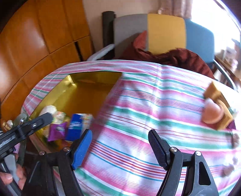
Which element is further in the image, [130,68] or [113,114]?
[130,68]

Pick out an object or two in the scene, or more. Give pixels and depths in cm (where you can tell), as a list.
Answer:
- blue tissue pack [75, 126]: 18.3 cm
- tan box [217, 93]
- rolled white towel [48, 109]: 23.4 cm
- gold tin tray [70, 84]: 37.7 cm
- purple packet [58, 130]: 17.8 cm

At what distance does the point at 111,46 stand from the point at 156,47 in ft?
1.54

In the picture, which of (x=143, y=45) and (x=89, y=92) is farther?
(x=143, y=45)

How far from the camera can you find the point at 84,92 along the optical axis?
1.047 feet

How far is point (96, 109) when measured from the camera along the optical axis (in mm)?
255

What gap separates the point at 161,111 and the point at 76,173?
0.821 ft

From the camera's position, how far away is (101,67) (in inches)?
17.07

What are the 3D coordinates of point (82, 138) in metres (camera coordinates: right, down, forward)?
(-0.041, 0.037, 0.092)

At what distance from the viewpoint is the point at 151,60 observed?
0.57 metres

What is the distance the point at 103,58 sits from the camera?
3.500 ft

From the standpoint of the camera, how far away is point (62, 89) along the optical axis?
0.34m

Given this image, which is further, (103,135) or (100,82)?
(100,82)

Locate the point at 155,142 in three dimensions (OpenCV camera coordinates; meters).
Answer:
(0.038, 0.040, 0.088)

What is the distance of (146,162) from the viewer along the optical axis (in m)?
0.14

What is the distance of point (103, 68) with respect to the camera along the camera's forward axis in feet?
1.39

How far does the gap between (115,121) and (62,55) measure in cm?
104.7

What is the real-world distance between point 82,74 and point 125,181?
0.38 metres
